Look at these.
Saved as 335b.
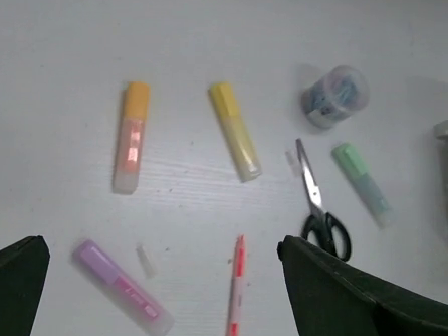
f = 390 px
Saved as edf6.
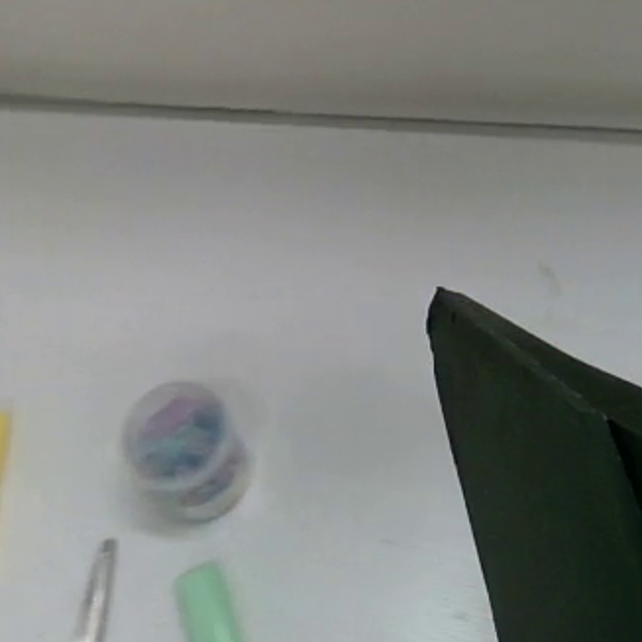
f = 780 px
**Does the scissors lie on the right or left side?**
left

